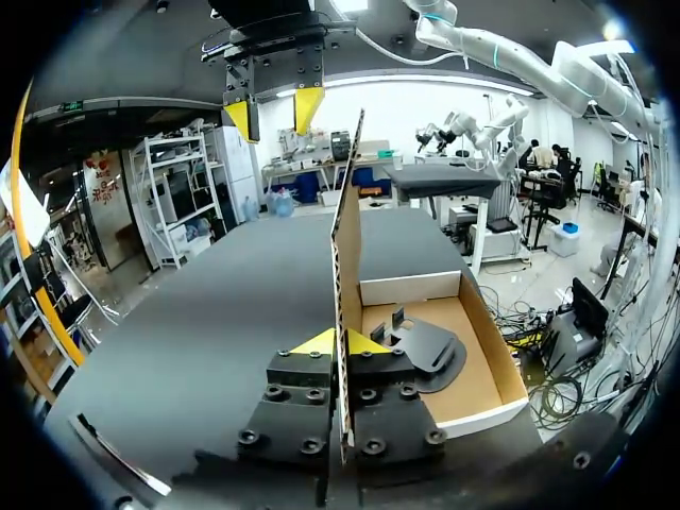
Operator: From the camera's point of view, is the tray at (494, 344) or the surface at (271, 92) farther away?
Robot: Looks like the surface at (271, 92).
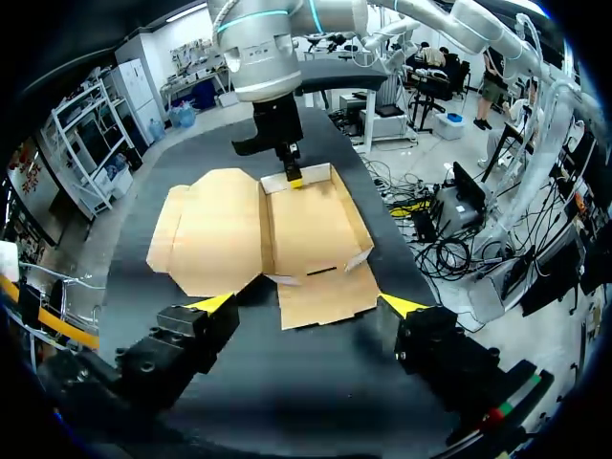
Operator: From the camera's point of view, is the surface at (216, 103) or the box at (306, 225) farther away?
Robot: Looks like the surface at (216, 103).
